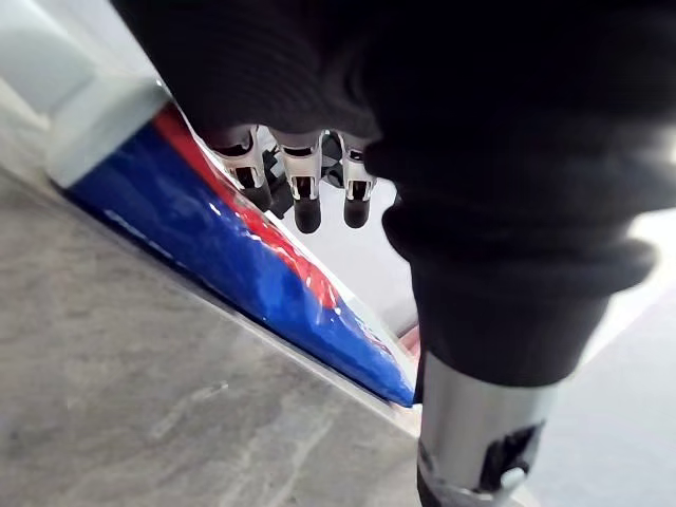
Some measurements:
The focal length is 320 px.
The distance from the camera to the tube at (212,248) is 8.4 centimeters.
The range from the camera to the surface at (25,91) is 7.1 centimeters.
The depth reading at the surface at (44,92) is 7.3 centimeters.
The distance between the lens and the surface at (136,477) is 9.4 centimeters.
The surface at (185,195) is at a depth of 8.0 centimeters.
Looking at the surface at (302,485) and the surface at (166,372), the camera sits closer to the surface at (166,372).
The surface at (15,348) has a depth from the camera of 6.4 centimeters.
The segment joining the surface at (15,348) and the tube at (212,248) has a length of 4.4 centimeters.
